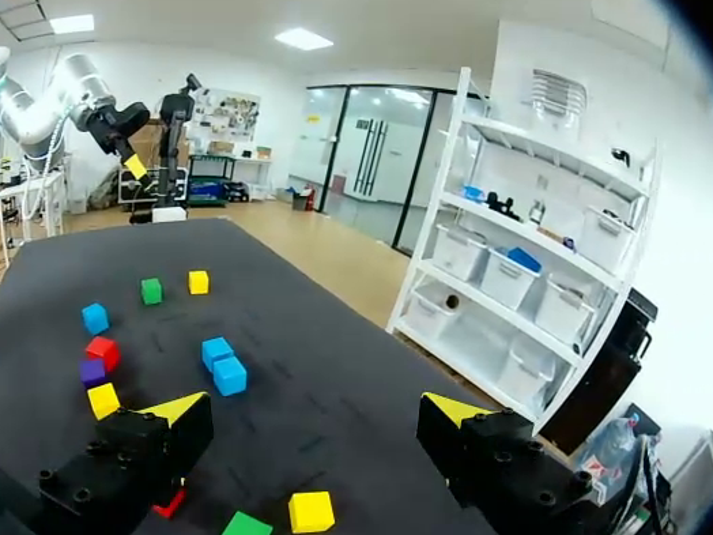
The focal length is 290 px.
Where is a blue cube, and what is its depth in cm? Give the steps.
Location: (230, 375)
Endpoints: (224, 359), (235, 392)
Size in pixels = √((235 - 224)² + (392 - 359)²) = 35 px
Physical size ≈ 3.8 cm
Distance from the camera = focal length · physical size / size in pixels = 290 · 3.8 / 35 = 31.5 cm
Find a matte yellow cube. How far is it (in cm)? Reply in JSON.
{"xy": [197, 279], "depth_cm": 45.8}
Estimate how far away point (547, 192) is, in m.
1.273
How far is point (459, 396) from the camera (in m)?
0.380
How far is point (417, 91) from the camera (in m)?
2.786
